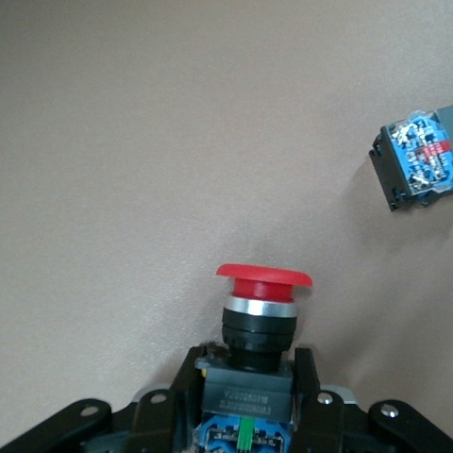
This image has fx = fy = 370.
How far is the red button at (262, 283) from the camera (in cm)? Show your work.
Actual span ≈ 1.2 cm
Endpoints: (261, 299), (265, 267)
Span in pixels = √((265 − 261)² + (299 − 267)²) = 32 px
Distance from the camera = focal length × actual span / span in pixels = 370 × 1.2 / 32 = 13.9 cm
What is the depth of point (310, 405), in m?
0.113
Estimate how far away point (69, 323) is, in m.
0.164
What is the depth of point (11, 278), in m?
0.168
